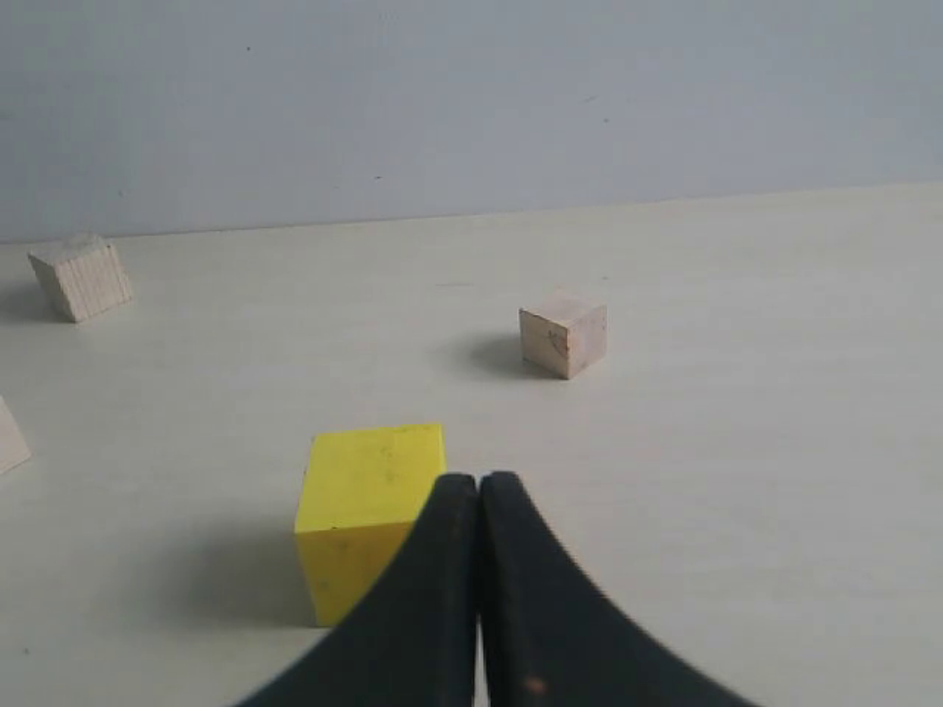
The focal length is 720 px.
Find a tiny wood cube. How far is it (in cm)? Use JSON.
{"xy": [565, 335], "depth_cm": 43.9}
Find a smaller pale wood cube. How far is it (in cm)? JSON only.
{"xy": [80, 277], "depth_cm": 56.8}
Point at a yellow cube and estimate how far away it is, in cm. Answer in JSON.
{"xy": [366, 510], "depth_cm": 29.5}
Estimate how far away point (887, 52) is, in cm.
60.0
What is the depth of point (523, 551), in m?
0.089
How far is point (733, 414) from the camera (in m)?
0.416
